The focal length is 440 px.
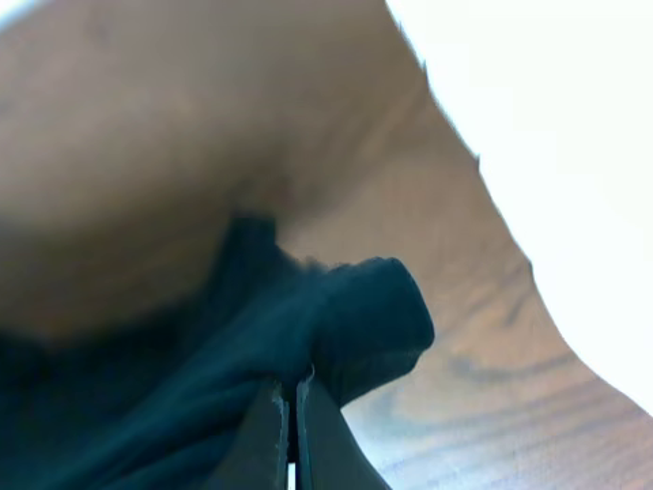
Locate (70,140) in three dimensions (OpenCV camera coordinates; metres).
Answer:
(-0.260, -0.106, 0.425)

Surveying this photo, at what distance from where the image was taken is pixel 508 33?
15.16 inches

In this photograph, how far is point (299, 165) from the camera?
39.8 centimetres

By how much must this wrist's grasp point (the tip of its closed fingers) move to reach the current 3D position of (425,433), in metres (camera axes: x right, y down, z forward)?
(0.085, 0.114, 0.259)

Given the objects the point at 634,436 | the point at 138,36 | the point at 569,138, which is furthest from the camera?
the point at 138,36

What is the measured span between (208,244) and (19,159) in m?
0.229

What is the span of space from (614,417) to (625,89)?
0.258 metres

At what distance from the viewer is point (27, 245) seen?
0.412m

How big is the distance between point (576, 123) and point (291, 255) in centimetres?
25.9

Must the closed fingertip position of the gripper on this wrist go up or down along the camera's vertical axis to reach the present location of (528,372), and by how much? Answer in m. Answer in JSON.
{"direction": "down", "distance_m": 0.064}

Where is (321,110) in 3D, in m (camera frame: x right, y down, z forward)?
(-0.005, -0.123, 0.404)

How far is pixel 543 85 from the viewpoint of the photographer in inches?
14.97

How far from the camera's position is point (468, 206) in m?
0.379

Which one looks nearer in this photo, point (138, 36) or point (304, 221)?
point (304, 221)

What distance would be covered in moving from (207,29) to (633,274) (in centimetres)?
43.2

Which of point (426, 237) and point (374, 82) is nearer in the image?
point (426, 237)

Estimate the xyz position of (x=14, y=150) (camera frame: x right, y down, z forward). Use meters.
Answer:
(-0.324, -0.098, 0.430)

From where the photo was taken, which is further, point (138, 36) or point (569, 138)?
point (138, 36)

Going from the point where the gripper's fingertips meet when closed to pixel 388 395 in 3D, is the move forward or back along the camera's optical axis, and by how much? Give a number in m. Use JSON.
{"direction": "forward", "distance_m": 0.266}

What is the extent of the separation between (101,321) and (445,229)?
31.9 cm

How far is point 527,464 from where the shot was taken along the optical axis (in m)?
0.344

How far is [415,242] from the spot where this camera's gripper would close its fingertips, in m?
0.297

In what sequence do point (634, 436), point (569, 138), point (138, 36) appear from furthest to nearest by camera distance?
point (138, 36)
point (569, 138)
point (634, 436)

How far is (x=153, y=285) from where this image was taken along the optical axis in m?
0.394

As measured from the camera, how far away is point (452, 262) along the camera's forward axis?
1.222 feet

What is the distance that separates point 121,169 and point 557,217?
15.37 inches

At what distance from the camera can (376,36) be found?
1.345 feet
